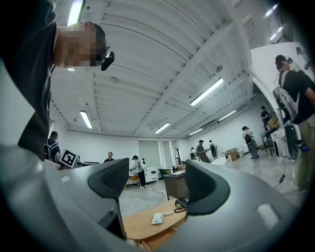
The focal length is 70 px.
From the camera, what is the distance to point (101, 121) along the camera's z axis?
9.303 feet

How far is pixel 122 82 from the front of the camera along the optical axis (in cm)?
155.4

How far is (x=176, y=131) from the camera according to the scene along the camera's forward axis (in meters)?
4.872

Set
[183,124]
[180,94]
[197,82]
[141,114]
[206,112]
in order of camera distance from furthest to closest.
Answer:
[183,124], [206,112], [141,114], [180,94], [197,82]

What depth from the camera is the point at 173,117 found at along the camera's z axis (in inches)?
133.78

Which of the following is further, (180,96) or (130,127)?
(130,127)

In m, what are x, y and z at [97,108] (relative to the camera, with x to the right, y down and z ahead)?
(-1.980, -0.516, 2.096)

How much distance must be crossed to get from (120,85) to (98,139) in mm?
3236

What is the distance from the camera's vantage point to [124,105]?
2.268 meters

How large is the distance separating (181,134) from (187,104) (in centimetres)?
292.0

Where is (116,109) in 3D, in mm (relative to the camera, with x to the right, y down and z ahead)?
(-1380, -465, 2387)

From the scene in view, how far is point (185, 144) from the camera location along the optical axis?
214.12 inches

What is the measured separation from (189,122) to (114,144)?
4359 mm

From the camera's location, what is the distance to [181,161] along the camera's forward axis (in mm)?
4777

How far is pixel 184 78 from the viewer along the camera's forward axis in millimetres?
1500

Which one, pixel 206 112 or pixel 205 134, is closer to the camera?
pixel 206 112

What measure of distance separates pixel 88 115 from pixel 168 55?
324.6 cm
